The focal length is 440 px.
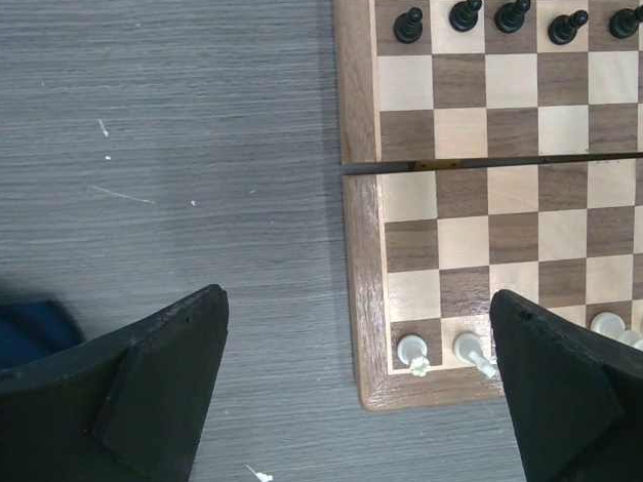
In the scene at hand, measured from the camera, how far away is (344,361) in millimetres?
291

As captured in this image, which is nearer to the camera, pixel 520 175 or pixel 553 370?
pixel 553 370

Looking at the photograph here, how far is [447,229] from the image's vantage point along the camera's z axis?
0.826 feet

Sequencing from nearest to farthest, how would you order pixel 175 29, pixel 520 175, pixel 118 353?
1. pixel 118 353
2. pixel 520 175
3. pixel 175 29

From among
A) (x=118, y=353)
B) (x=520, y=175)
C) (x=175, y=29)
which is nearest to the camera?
(x=118, y=353)

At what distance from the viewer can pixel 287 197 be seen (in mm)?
279

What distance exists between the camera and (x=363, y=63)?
0.797 feet

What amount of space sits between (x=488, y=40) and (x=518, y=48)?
1.8 centimetres

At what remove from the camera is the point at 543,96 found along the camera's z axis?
0.796 ft

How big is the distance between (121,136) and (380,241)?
16.7cm

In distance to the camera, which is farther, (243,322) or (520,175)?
(243,322)

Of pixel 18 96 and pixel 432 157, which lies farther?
pixel 18 96

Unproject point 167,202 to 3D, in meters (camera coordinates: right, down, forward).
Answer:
(-0.093, -0.023, 0.280)

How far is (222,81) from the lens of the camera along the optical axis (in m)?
0.271

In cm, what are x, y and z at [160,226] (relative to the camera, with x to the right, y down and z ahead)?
(-9.8, -0.9, 28.2)

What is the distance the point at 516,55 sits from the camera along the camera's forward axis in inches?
9.46

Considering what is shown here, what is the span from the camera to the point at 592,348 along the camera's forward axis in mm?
86

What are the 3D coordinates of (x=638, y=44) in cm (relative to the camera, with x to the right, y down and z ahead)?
(18.3, -11.4, 23.8)

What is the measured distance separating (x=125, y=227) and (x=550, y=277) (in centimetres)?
26.0

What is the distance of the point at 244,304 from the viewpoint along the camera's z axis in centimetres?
28.7

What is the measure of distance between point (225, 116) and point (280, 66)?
45 mm

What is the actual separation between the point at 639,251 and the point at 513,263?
0.265 feet

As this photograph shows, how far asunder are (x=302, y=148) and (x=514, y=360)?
19.1 cm
